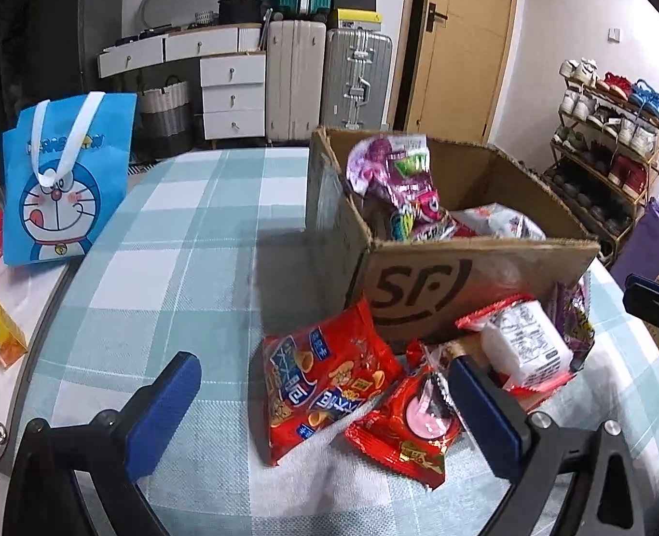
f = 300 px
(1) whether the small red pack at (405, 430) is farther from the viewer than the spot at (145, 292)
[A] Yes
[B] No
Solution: [B]
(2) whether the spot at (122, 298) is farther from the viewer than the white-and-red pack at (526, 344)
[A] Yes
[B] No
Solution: [A]
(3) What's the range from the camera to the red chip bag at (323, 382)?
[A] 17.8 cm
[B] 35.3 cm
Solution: [A]
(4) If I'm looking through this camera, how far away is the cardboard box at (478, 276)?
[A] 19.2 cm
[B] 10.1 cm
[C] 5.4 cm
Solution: [A]
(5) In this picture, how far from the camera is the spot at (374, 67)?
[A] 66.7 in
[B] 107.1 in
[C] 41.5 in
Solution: [A]
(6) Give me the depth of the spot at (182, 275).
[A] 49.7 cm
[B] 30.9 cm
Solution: [B]
